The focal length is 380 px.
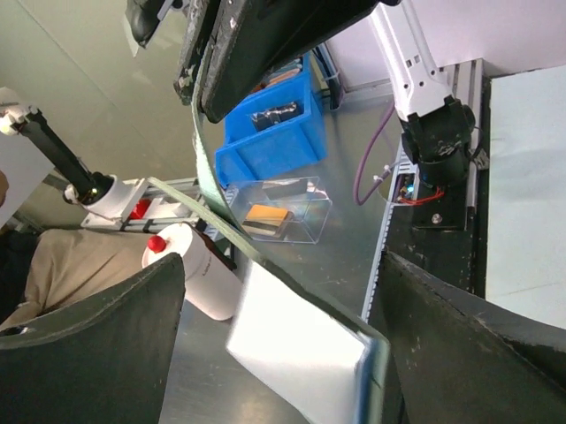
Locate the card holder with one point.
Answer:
[302,348]

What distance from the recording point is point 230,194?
2.672 ft

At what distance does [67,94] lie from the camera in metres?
1.54

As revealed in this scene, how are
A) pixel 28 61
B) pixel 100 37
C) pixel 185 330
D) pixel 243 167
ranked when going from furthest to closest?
pixel 28 61
pixel 100 37
pixel 243 167
pixel 185 330

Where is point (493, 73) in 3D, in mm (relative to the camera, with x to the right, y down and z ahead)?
(420, -277, 755)

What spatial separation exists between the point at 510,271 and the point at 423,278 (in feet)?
1.40

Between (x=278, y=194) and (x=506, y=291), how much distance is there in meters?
0.42

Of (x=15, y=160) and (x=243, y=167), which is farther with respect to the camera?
(x=15, y=160)

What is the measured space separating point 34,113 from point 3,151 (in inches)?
44.04

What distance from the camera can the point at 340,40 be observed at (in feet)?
2.64

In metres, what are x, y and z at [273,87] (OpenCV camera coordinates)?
(-0.020, -0.265, 0.808)

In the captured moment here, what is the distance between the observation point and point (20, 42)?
55.05 inches

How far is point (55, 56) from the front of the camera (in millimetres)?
1403

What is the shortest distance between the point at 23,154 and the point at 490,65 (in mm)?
1932

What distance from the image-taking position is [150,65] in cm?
131.8

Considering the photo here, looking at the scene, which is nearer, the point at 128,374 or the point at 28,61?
the point at 128,374

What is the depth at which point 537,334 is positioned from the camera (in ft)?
0.23

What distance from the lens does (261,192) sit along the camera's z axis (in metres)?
0.77
